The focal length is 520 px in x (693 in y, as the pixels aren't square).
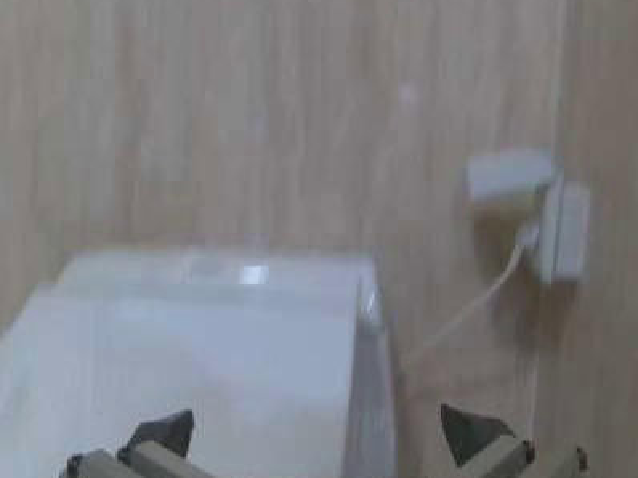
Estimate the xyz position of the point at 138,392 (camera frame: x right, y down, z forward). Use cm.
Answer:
(-16.9, 10.7, 47.6)

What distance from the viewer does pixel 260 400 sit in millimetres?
468

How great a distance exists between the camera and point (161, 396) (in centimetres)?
47.5

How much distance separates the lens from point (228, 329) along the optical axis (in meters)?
0.516

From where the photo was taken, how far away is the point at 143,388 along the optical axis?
1.570ft

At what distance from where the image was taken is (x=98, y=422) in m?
0.457

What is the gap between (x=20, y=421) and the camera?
0.452 metres

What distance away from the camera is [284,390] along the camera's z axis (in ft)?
1.562

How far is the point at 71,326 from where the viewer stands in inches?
21.23

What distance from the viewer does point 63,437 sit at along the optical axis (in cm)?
44.5
